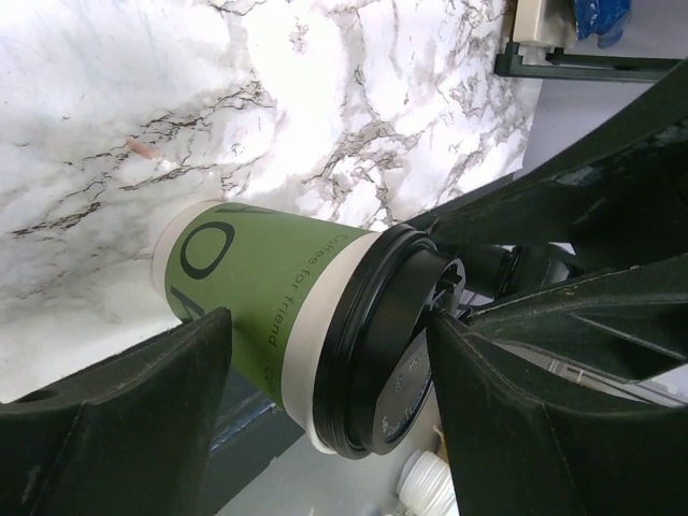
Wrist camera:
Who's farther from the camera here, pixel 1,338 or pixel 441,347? pixel 1,338
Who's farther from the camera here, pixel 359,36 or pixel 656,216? pixel 359,36
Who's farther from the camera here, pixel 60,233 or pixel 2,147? pixel 60,233
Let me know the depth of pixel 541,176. around 15 cm
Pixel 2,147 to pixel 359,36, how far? around 20 cm
